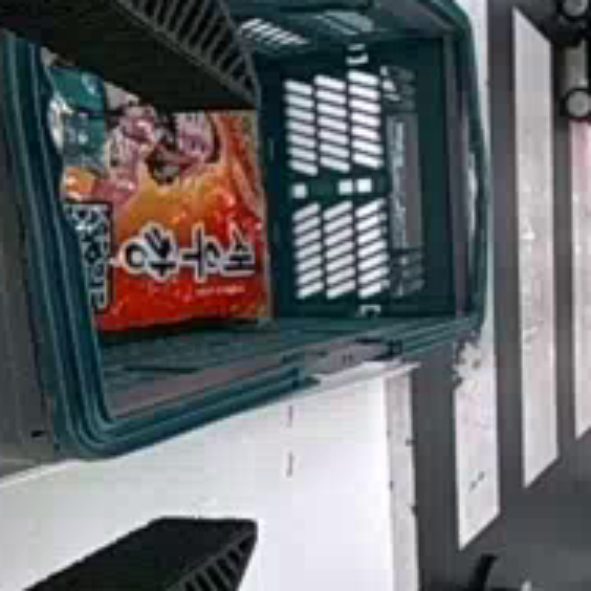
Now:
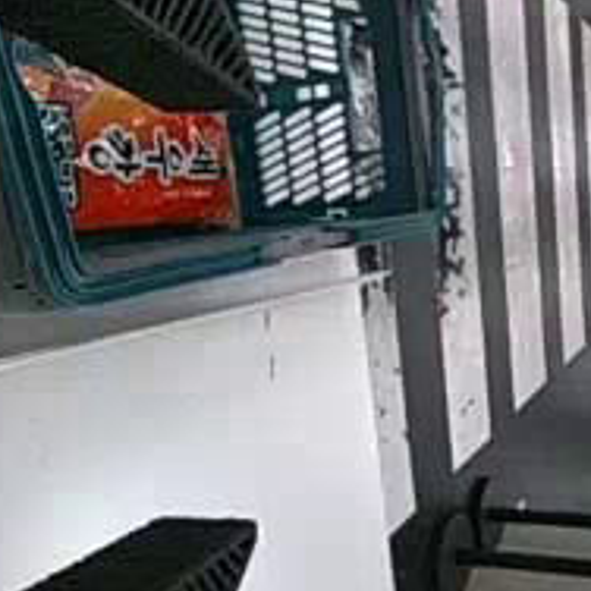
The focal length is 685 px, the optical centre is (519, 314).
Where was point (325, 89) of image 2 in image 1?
[367, 184]
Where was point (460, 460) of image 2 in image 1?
[467, 536]
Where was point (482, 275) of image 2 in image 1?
[498, 348]
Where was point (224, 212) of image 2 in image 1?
[257, 306]
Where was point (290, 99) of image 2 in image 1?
[331, 191]
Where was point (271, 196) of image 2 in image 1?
[305, 288]
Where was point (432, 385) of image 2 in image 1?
[442, 457]
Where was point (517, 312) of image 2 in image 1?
[531, 385]
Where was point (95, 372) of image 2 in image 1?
[107, 476]
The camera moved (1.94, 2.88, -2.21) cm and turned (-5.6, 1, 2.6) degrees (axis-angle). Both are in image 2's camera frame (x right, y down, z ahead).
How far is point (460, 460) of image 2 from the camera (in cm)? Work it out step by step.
In image 1: (467, 536)
Lens distortion: small
Corrected for the turn = (467, 536) rotated by (5.6, -1, -2.6) degrees = (465, 467)
Parallax in y = 467 - 460 = 7 px, too small to triangulate
Estimated depth ~ 273.0 cm
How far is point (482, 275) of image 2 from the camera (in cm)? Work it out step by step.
In image 1: (498, 348)
Lens distortion: small
Corrected for the turn = (498, 348) rotated by (5.6, -1, -2.6) degrees = (486, 282)
Parallax in y = 282 - 275 = 7 px, too small to triangulate
Estimated depth ~ 295.8 cm
